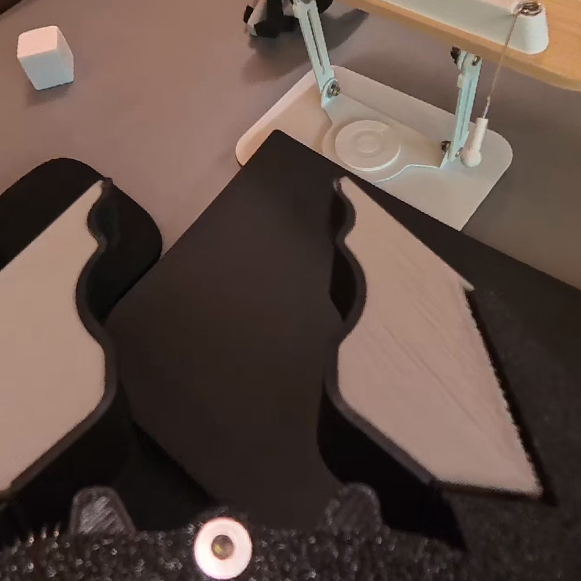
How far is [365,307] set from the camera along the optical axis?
0.305 ft

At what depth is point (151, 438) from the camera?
367mm

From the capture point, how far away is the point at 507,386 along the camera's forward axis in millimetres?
82

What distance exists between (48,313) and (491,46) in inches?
12.08

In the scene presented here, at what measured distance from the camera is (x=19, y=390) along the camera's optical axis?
71mm

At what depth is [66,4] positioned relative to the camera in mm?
618

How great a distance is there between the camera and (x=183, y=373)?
384 millimetres

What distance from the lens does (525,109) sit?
1.629ft

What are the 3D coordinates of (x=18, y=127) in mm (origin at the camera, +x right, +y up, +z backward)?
(-322, 195, -525)

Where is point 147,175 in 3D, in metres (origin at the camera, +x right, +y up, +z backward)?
(-0.150, 0.123, -0.485)

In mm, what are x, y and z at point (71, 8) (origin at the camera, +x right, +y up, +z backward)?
(-307, 399, -614)

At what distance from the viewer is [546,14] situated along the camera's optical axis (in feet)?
0.986

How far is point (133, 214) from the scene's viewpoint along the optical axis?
44.8 cm
